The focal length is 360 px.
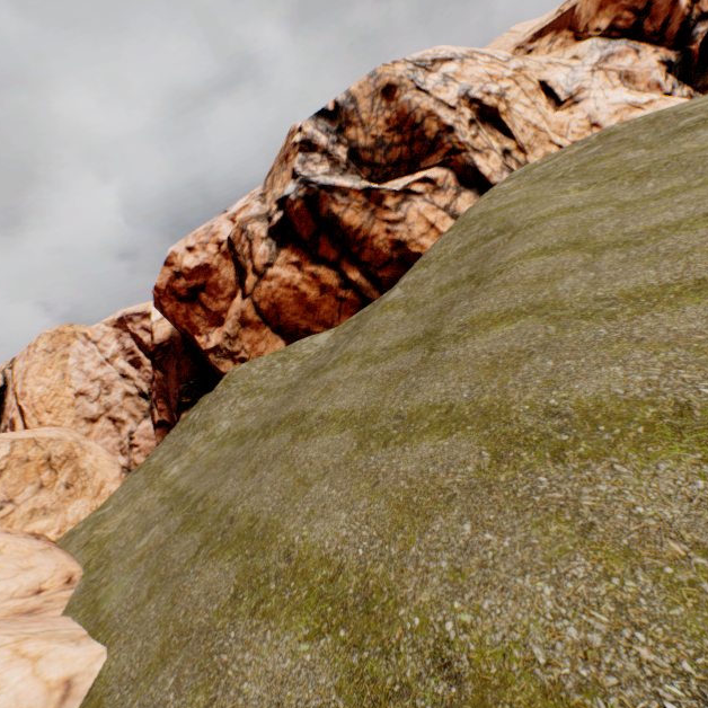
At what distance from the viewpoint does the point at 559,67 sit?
29313 mm

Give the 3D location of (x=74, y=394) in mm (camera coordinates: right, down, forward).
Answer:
(-41577, 5908, 53711)

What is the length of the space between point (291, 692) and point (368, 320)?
12.5m

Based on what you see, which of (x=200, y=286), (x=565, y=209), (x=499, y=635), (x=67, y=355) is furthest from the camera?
(x=67, y=355)

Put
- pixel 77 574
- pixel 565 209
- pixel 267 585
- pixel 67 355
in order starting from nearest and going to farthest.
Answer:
pixel 267 585, pixel 565 209, pixel 77 574, pixel 67 355

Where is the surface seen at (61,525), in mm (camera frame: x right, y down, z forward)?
(-16478, 9665, 20354)

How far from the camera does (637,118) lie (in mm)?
16644

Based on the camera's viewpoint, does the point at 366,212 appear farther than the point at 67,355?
No

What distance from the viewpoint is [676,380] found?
4.10 m

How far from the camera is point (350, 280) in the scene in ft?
73.6

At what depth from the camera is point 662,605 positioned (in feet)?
8.21

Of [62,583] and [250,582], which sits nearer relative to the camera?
[250,582]

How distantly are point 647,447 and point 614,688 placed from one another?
2181 millimetres

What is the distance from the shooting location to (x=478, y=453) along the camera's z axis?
191 inches

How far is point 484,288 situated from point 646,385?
6.17 metres

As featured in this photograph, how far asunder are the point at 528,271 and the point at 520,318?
7.84ft

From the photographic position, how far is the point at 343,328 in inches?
844

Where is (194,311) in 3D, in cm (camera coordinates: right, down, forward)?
(-1260, -337, 2846)

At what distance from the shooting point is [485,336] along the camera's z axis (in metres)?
7.61

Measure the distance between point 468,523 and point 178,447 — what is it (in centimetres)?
2079

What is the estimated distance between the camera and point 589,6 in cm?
3020

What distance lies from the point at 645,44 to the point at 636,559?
42.4 metres
